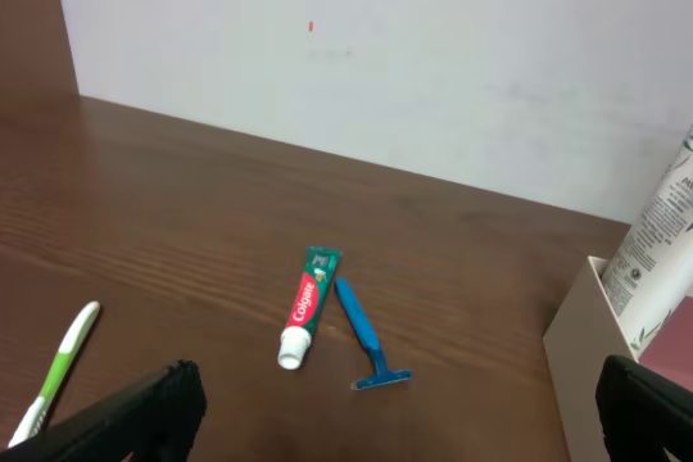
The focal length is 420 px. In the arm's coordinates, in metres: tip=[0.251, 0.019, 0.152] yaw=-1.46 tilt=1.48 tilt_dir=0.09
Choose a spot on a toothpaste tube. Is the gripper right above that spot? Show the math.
Toothpaste tube: pixel (324, 257)
Spot straight below the gripper: below the image
Error right in the image ≈ -0.032 m
Error up in the image ≈ 0.255 m
Image right, in the arm's axes = (cos(yaw), sin(yaw)) = (cos(-1.46), sin(-1.46)) = (0.111, -0.994)
Image up, in the arm's axes = (-sin(yaw), cos(yaw)) = (0.994, 0.111)
Move = error right × image right + error up × image up = -0.032 × (0.111, -0.994) + 0.255 × (0.994, 0.111) = (0.250, 0.060) m
New position = tip + move = (0.251, 0.019) + (0.250, 0.060) = (0.501, 0.079) m
Length of the move = √(0.250² + 0.060²) = 0.257 m
Lined up (within 0.02 m)? 0.257 ≥ 0.02, so no
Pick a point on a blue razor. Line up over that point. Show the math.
Blue razor: pixel (385, 376)
Spot straight below the gripper: below the image
Error right in the image ≈ 0.029 m
Error up in the image ≈ 0.134 m
Image right, in the arm's axes = (cos(yaw), sin(yaw)) = (cos(-1.46), sin(-1.46)) = (0.111, -0.994)
Image up, in the arm's axes = (-sin(yaw), cos(yaw)) = (0.994, 0.111)
Move = error right × image right + error up × image up = 0.029 × (0.111, -0.994) + 0.134 × (0.994, 0.111) = (0.136, -0.014) m
New position = tip + move = (0.251, 0.019) + (0.136, -0.014) = (0.387, 0.005) m
Length of the move = √(0.136² + (-0.014)²) = 0.137 m
Already lined up (within 0.02 m)? 0.137 ≥ 0.02, so no
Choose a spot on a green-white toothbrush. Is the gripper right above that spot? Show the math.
Green-white toothbrush: pixel (77, 331)
Spot straight below the gripper: below the image
Error right in the image ≈ -0.179 m
Error up in the image ≈ 0.135 m
Image right, in the arm's axes = (cos(yaw), sin(yaw)) = (cos(-1.46), sin(-1.46)) = (0.111, -0.994)
Image up, in the arm's axes = (-sin(yaw), cos(yaw)) = (0.994, 0.111)
Move = error right × image right + error up × image up = -0.179 × (0.111, -0.994) + 0.135 × (0.994, 0.111) = (0.114, 0.193) m
New position = tip + move = (0.251, 0.019) + (0.114, 0.193) = (0.365, 0.212) m
Length of the move = √(0.114² + 0.193²) = 0.224 m
Lined up (within 0.02 m)? 0.224 ≥ 0.02, so no
